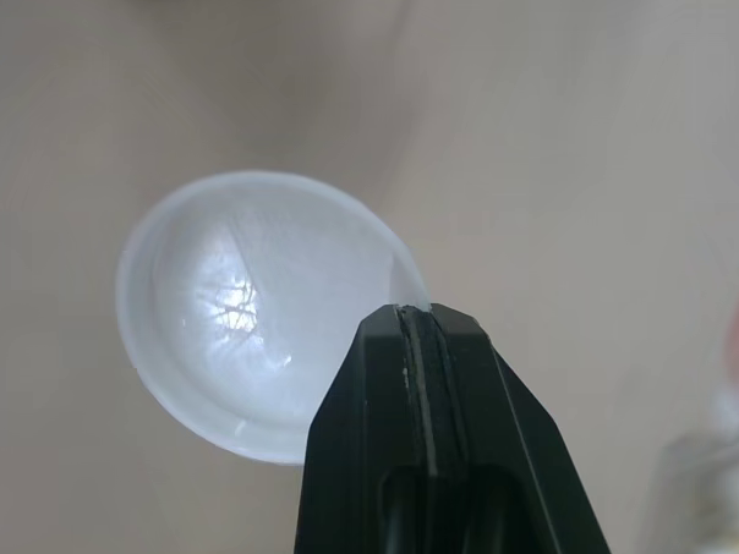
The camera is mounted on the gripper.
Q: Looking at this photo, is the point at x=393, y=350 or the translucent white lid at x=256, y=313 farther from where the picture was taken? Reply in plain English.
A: The translucent white lid at x=256, y=313 is the more distant one.
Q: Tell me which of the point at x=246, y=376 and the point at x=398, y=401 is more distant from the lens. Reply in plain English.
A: Probably the point at x=246, y=376.
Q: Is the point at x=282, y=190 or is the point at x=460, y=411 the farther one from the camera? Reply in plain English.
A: The farther one is the point at x=282, y=190.
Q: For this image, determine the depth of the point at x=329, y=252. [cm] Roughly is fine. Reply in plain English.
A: The camera is 13 centimeters from the point at x=329, y=252.
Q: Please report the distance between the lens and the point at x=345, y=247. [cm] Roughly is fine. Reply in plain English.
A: The point at x=345, y=247 sits about 13 centimeters away.
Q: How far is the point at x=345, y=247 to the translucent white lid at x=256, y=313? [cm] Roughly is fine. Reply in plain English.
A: Somewhere around 3 centimeters.
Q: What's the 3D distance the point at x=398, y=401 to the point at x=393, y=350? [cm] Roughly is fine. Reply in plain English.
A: The distance is about 1 centimeter.
